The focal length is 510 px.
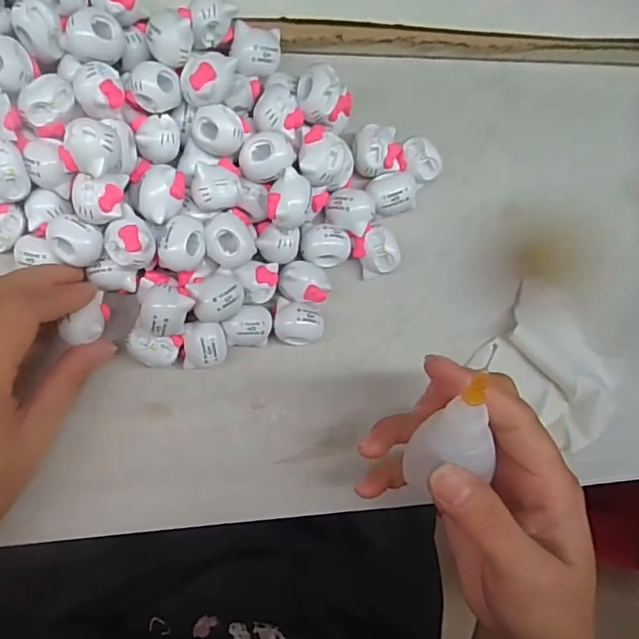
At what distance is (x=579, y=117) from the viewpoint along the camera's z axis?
1.090 feet

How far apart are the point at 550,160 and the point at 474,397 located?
197 millimetres

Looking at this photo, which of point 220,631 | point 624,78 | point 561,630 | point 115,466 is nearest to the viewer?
point 561,630

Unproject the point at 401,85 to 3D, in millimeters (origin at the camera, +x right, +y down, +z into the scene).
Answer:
(41, -128, 304)

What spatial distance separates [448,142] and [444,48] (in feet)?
0.15

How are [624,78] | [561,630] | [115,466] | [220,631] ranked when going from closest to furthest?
1. [561,630]
2. [115,466]
3. [220,631]
4. [624,78]

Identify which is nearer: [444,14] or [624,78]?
[444,14]

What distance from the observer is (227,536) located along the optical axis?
30.6 centimetres

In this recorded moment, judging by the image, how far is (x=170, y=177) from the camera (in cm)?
22.1

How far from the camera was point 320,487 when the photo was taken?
0.871 ft

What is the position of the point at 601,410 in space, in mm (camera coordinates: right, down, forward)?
(148, 51, 305)

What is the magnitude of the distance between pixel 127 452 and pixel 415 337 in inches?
6.55

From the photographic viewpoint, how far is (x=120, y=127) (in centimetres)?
22.0

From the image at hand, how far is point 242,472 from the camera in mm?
255

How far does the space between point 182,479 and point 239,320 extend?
0.09m

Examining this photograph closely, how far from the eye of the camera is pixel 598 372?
1.033 feet

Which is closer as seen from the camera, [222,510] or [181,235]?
[181,235]

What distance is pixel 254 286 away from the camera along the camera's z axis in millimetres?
251

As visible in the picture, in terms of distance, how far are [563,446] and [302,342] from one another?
0.506 feet

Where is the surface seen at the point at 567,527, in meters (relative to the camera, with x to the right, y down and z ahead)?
(0.092, 0.081, 0.211)

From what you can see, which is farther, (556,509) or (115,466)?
(115,466)

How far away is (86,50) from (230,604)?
0.30 meters

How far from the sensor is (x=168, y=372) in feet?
0.82
